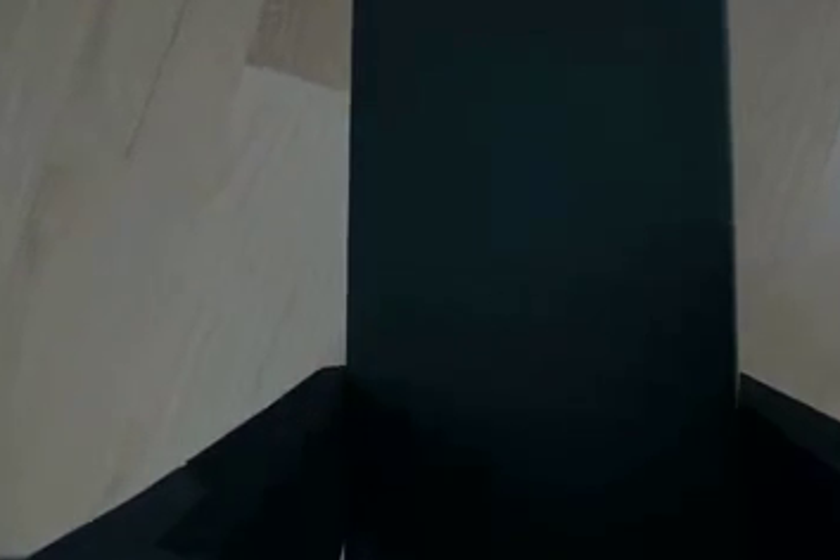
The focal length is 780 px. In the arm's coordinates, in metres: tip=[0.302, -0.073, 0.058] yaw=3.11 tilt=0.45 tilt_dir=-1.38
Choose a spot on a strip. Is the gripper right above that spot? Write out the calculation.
Strip: pixel (539, 195)
Where the gripper would land: (534, 400)
Error right in the picture ≈ 0.001 m
Error up in the picture ≈ 0.026 m
Picture right, in the arm's axes = (cos(yaw), sin(yaw)) = (cos(3.11), sin(3.11)) = (-1.000, 0.032)
Picture up, in the arm's axes = (-sin(yaw), cos(yaw)) = (-0.032, -1.000)
Move = error right × picture right + error up × picture up = 0.001 × (-1.000, 0.032) + 0.026 × (-0.032, -1.000) = (-0.002, -0.026) m
Goal = tip + move = (0.302, -0.073) + (-0.002, -0.026) = (0.300, -0.099) m
Length of the move = √((-0.002)² + (-0.026)²) = 0.026 m
Lined up (within 0.02 m)? 0.026 ≥ 0.02, so no
